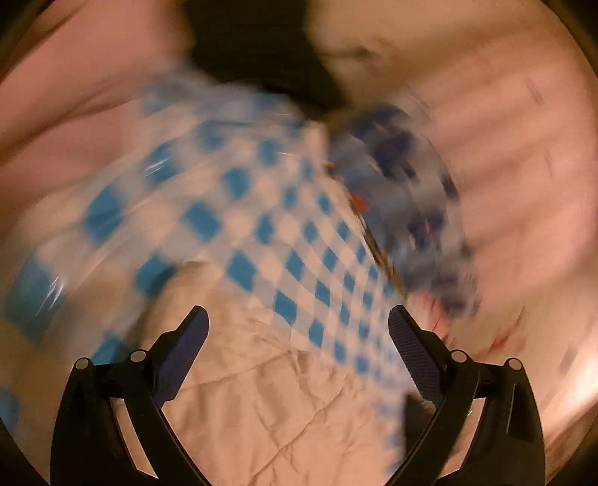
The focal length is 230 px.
pixel <466, 272> distance from viewpoint (cm) = 111
which nearer the blue-and-white checked garment located at <269, 224> or the pink sheet located at <269, 404> = pink sheet
deeper object, pixel <136, 133> vs pixel <276, 80> = pixel <276, 80>
3D dist pixel <144, 235> to the pink sheet located at <269, 404> (cm) = 24
